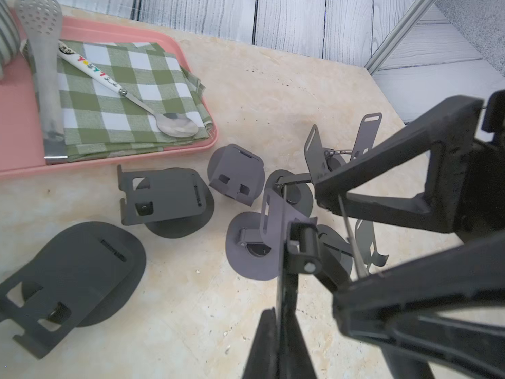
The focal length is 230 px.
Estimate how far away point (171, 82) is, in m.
0.325
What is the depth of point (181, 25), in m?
0.435
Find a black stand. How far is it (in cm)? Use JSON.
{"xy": [80, 279], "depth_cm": 18.6}
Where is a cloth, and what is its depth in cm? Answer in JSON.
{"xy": [110, 127], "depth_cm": 25.2}
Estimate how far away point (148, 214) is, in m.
0.229
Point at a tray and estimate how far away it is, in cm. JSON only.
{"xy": [5, 131], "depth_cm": 21.8}
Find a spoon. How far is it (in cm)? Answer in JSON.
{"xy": [175, 125], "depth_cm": 28.9}
